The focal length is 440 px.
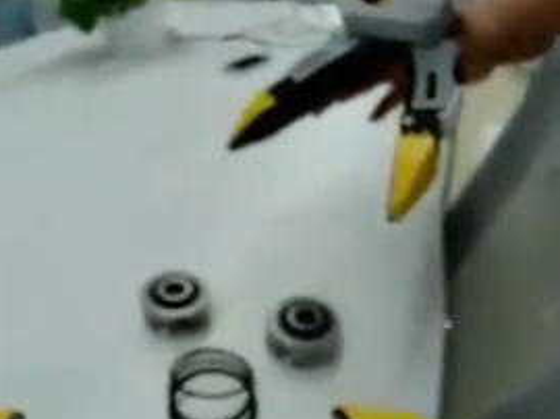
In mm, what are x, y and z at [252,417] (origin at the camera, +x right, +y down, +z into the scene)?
(-10, 103, 203)

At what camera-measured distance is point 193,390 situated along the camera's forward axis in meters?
0.214

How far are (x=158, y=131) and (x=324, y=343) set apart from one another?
358mm

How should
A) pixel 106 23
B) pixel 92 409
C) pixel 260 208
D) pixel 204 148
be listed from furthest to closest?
pixel 106 23
pixel 204 148
pixel 260 208
pixel 92 409

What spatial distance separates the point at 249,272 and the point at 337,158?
0.666 feet

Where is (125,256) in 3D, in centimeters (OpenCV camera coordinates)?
(-11.1, 3.4, 30.4)

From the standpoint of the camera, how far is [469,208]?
0.369 m

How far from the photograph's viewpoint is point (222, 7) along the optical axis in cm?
156.8

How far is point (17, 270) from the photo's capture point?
276 mm

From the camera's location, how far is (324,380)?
0.746 ft

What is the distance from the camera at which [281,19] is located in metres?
1.284

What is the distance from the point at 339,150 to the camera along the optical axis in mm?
478

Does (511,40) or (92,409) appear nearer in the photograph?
(92,409)

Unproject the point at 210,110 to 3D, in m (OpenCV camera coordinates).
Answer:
(-0.089, -0.130, 0.568)

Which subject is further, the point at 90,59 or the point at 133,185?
the point at 90,59

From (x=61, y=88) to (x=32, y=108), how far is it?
0.343ft

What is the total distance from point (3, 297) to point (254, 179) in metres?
0.244

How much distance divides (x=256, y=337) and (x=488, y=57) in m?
0.277

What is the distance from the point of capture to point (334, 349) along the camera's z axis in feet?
0.812

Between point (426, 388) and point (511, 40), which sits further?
point (511, 40)

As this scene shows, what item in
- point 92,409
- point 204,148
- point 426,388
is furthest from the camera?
point 204,148

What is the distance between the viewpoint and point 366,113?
0.583 metres

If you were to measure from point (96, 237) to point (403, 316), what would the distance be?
0.232 meters
